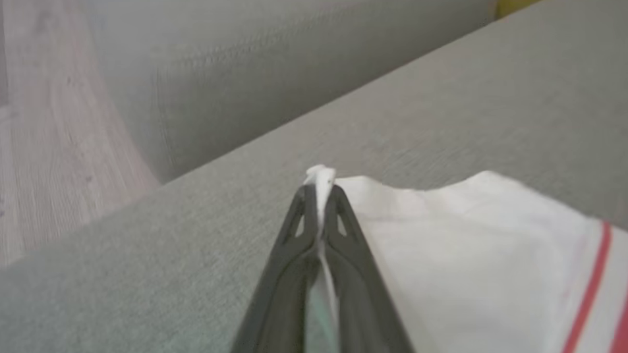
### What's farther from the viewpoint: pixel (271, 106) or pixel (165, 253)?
Pixel (271, 106) is more distant.

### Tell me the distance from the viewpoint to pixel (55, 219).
I'd say 58 cm.

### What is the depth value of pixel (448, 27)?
About 44 cm from the camera.

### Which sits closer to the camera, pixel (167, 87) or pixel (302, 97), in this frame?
Going with pixel (167, 87).

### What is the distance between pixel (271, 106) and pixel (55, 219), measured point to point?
About 50 cm apart.

